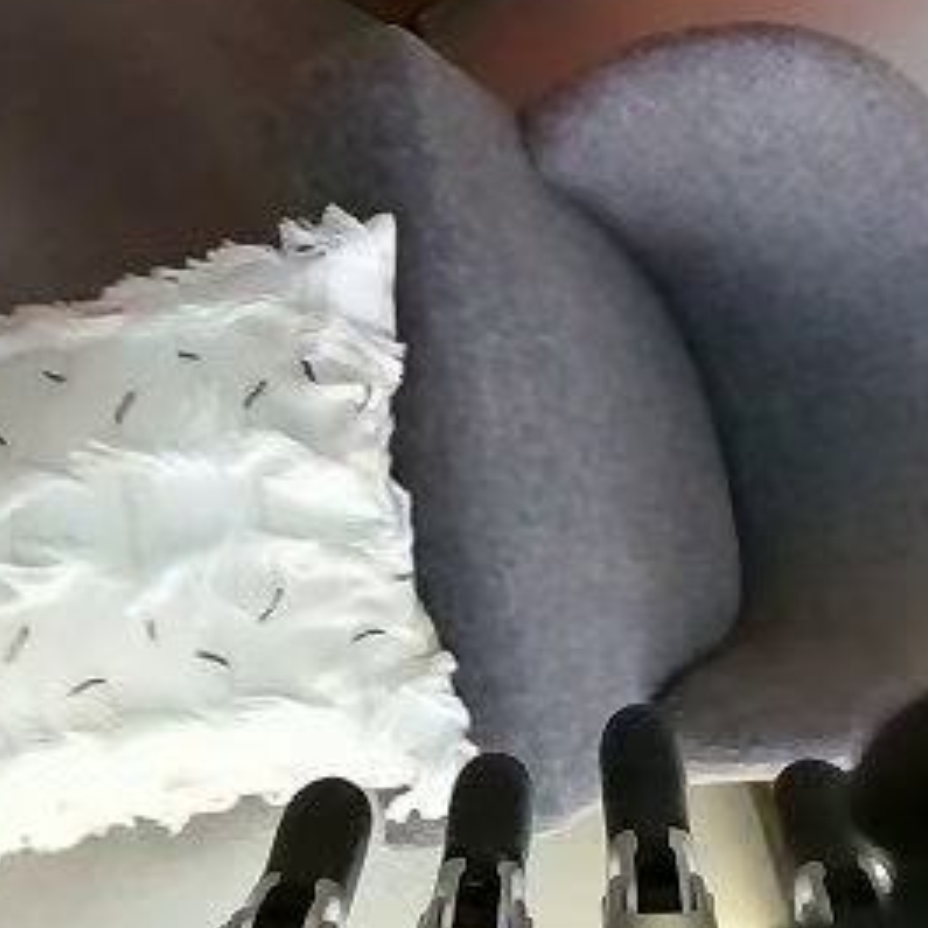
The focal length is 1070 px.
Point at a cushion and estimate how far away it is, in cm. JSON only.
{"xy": [131, 544], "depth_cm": 66.3}
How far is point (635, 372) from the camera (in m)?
1.030
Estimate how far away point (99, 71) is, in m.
1.099
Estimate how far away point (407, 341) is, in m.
0.783
